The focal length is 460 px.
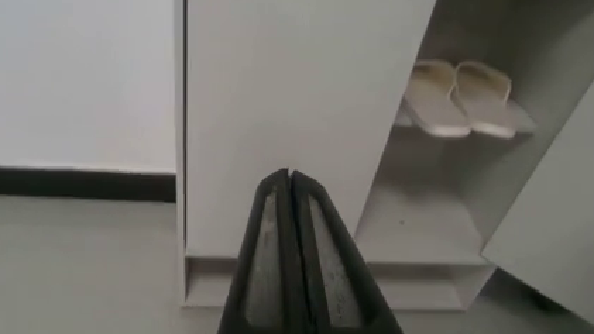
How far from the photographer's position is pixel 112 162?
0.741 m

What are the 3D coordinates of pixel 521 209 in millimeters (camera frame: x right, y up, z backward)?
(272, -53, -593)

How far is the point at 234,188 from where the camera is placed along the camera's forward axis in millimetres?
510

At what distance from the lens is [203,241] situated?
55.3 cm

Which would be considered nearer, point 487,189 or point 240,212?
point 240,212

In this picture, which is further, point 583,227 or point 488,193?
point 488,193

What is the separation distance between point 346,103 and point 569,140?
10.03 inches

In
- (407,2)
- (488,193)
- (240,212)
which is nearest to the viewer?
(407,2)

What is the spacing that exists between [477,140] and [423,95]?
0.173 meters

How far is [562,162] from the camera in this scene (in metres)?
0.548

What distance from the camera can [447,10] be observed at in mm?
680

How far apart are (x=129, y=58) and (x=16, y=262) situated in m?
0.352

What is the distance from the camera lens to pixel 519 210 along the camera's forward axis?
1.953 feet

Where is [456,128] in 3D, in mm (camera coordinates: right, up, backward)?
(174, 41, -539)

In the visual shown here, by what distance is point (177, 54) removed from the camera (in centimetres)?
40.6

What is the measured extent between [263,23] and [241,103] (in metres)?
0.078

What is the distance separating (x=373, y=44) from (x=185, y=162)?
0.216m

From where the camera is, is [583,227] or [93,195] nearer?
[583,227]

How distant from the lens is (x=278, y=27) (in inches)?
16.17

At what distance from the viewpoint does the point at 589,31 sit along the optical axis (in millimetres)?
526

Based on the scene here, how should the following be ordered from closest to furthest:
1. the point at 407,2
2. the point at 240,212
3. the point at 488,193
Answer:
the point at 407,2 < the point at 240,212 < the point at 488,193

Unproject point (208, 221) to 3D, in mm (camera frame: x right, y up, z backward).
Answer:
(-106, -65, -533)

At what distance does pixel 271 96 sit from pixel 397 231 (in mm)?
327
